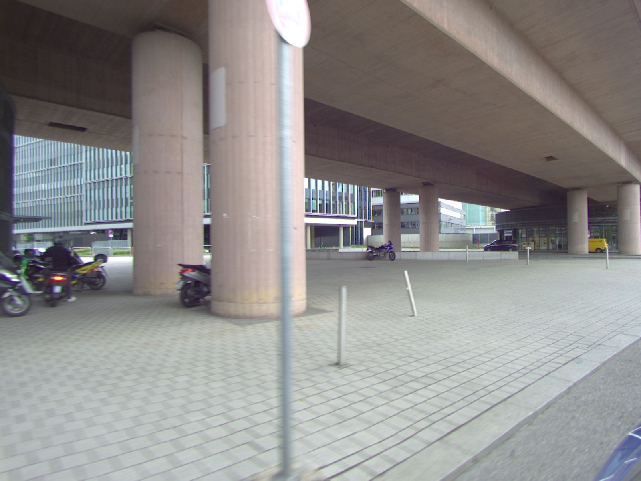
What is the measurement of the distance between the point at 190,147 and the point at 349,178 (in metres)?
28.9

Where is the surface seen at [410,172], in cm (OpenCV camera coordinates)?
(856, -619, 3780)

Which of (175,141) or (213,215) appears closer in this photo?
(213,215)

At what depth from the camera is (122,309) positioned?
854cm

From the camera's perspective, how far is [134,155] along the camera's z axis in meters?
11.3

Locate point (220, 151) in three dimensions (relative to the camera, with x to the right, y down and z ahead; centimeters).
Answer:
(-195, -166, 774)

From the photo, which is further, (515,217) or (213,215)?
(515,217)

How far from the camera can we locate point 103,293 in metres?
11.4

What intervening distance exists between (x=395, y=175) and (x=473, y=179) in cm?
1417

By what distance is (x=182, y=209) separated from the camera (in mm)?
11304

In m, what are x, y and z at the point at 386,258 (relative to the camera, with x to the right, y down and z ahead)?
(4.24, 1.11, 25.63)

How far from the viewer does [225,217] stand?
25.2 ft

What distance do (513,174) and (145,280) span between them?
175 feet

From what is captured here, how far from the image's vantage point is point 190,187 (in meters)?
11.5

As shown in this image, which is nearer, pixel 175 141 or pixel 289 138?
pixel 289 138

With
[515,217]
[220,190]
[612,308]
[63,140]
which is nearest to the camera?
[220,190]

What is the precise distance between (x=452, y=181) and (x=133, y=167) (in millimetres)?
38337

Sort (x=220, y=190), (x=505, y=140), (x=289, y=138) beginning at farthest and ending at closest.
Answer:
(x=505, y=140) > (x=220, y=190) > (x=289, y=138)

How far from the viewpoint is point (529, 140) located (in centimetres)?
2569

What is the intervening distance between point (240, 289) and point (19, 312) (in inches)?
184

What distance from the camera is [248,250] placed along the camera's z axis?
7.56 meters

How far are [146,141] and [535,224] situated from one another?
7148 centimetres

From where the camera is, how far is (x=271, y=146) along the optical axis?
25.0 ft
